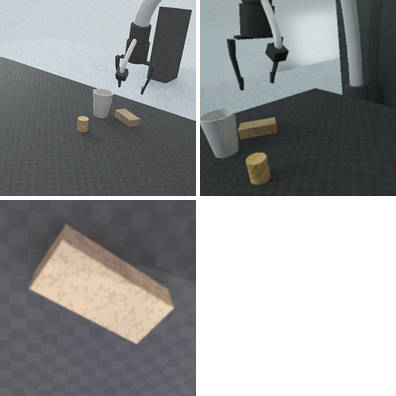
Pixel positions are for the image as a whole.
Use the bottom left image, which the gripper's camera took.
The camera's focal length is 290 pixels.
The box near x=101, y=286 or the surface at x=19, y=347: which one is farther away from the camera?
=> surface at x=19, y=347
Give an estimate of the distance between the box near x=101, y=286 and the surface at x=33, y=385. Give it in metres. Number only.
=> 0.161
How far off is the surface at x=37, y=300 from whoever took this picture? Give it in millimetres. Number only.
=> 247
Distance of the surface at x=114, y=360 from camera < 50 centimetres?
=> Yes
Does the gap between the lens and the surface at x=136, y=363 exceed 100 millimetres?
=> Yes
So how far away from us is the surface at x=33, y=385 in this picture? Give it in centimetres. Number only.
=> 31.2
